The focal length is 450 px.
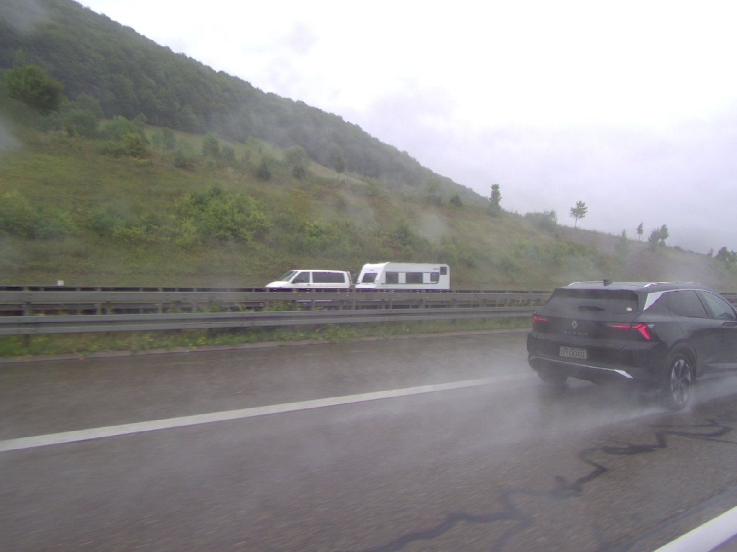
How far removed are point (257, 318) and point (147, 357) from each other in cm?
239

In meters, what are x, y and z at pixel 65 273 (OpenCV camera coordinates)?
(-18.39, -0.16, 26.52)

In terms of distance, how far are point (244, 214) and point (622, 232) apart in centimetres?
6381

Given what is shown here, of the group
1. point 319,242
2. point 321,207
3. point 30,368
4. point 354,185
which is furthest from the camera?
point 354,185

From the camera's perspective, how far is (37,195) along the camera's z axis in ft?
112

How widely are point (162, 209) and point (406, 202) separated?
124ft

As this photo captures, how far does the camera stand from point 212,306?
978 cm

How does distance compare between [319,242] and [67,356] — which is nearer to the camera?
[67,356]

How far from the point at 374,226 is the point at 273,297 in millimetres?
39542

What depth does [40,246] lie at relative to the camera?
27.0 metres

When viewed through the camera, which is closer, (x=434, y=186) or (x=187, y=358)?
(x=187, y=358)

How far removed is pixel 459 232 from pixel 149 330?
55934 millimetres

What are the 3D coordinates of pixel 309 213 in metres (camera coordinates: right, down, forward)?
(-6.61, -6.64, 49.94)

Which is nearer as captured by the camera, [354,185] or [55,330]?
[55,330]

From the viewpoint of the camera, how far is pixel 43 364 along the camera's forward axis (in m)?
7.79

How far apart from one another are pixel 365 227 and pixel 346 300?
36945 mm

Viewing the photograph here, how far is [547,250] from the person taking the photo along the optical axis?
2494 inches

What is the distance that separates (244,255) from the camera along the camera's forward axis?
35.0 meters

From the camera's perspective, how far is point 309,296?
431 inches

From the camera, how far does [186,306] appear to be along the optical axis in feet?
35.8

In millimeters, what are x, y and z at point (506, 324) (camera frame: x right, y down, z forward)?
(1514, 514, 5103)

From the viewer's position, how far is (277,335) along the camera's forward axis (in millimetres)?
10358

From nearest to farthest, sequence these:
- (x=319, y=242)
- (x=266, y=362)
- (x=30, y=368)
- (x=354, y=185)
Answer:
(x=30, y=368), (x=266, y=362), (x=319, y=242), (x=354, y=185)
